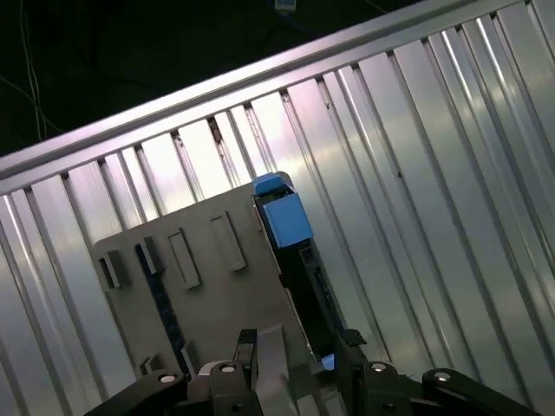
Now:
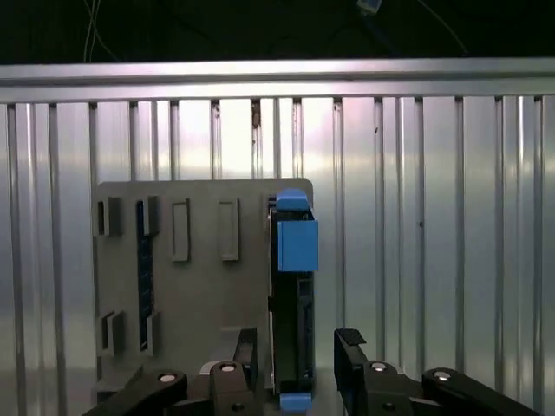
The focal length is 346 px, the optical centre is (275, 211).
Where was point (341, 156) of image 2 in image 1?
[305, 140]
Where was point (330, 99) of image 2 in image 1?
[277, 93]
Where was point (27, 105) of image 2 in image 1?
[4, 197]
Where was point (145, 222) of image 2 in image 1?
[148, 262]
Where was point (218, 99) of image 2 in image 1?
[176, 129]
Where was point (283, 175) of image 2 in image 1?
[258, 174]
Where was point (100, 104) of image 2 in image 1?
[70, 172]
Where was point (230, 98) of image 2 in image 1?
[186, 124]
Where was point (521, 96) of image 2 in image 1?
[443, 31]
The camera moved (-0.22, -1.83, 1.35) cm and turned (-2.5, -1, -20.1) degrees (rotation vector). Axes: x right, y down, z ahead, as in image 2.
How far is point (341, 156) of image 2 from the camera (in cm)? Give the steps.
Same point in image 1: (305, 140)
Lens distortion: small
Corrected for the turn = (305, 140) rotated by (2.5, 1, 20.1) degrees = (337, 140)
Shift in y = 140 - 156 = -16 px
Pixels from centre = 140 - 211 = -71 px
Depth = (focal length * move down - pixels from centre * move ahead) / shift = (346 * (-1.83) - (-71) * 1.35) / (-16) = (-633.18 - (-95.85)) / (-16) = -537.33 / (-16) = 33.6 cm
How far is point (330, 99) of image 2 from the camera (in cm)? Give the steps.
Same point in image 1: (277, 93)
Lens distortion: small
Corrected for the turn = (277, 93) rotated by (2.5, 1, 20.1) degrees = (327, 85)
Shift in y = 85 - 99 = -14 px
Pixels from centre = 85 - 211 = -126 px
Depth = (focal length * move down - pixels from centre * move ahead) / shift = (346 * (-1.83) - (-126) * 1.35) / (-14) = (-633.18 - (-170.1)) / (-14) = -463.08 / (-14) = 33.1 cm
